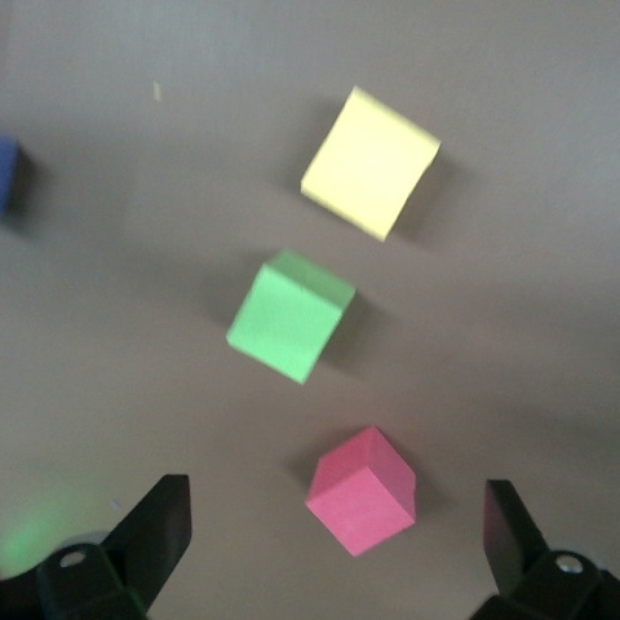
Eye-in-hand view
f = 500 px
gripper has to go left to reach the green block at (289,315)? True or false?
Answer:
true
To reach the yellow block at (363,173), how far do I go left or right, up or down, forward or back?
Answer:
0.6 cm right / 13.4 cm up / 14.1 cm forward
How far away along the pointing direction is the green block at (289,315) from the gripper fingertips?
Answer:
16.6 cm
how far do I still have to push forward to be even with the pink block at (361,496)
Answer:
19.3 cm
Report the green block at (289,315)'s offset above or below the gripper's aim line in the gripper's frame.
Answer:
4.8 cm up
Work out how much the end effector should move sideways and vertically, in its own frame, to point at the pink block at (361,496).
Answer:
0.4 cm right / 8.7 cm down
